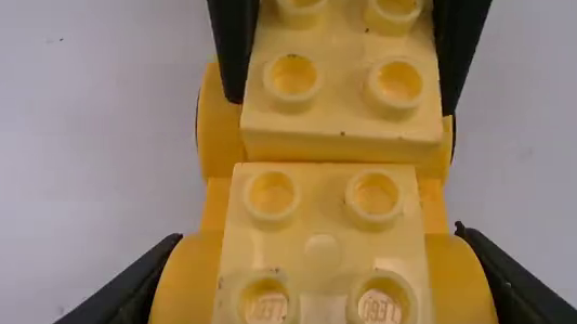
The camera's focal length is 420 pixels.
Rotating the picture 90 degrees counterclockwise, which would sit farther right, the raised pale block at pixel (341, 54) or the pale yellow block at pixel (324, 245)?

the pale yellow block

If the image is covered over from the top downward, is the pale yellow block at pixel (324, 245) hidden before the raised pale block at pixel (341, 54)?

no

